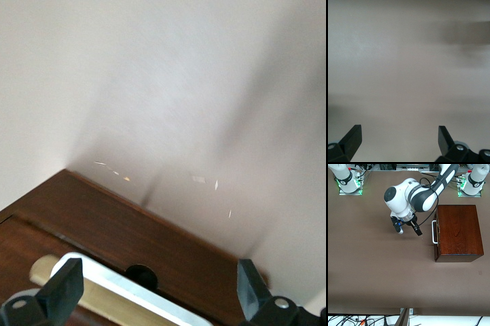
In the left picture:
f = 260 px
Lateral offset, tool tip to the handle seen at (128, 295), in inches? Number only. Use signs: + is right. -1.3
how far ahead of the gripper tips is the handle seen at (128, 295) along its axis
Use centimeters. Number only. 6.4
